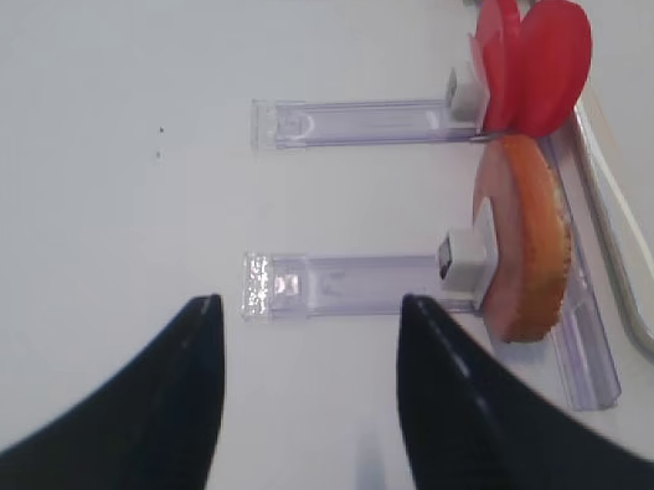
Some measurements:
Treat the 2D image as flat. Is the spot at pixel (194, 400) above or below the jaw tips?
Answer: below
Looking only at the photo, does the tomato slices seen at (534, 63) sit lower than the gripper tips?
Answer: no
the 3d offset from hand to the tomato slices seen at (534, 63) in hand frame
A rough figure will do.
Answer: right by 0.13 metres / up by 0.00 metres / forward by 0.24 metres
